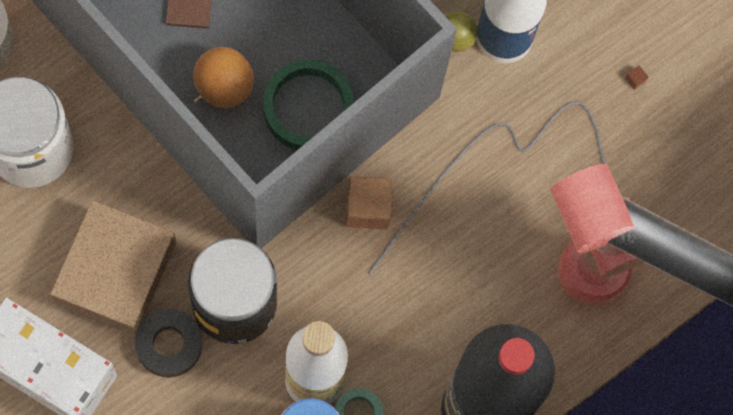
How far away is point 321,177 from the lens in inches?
82.88

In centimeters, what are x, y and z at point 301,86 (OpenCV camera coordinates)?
(-7.0, -13.0, 221.9)

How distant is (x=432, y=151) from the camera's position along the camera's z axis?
86.99 inches

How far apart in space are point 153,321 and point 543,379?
0.451 meters

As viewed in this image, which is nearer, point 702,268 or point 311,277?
point 702,268

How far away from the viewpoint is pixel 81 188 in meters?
2.183

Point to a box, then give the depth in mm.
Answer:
[113,267], 2115 mm

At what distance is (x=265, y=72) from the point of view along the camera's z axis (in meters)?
2.221

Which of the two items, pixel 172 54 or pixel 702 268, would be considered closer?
pixel 702 268

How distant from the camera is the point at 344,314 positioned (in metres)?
2.161

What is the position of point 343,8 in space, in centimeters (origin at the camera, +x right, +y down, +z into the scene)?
(-2.5, -21.6, 224.3)

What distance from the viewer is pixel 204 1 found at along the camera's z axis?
2.231 meters

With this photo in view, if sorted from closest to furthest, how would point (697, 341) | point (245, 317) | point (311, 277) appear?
point (245, 317)
point (311, 277)
point (697, 341)

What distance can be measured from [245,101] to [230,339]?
0.266 m

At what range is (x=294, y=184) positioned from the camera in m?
2.037

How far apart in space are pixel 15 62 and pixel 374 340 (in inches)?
19.21

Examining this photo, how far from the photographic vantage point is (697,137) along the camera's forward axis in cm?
222.7

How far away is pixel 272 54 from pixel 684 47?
44.8 cm

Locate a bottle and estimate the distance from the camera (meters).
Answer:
[500, 374], 1.865 meters
